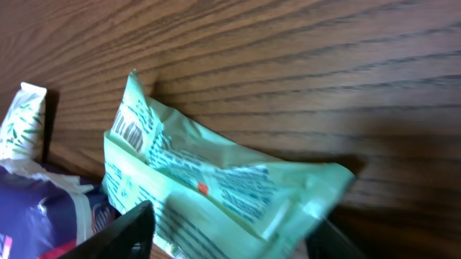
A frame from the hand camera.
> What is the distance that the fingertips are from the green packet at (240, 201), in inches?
Looks like 0.3 in.
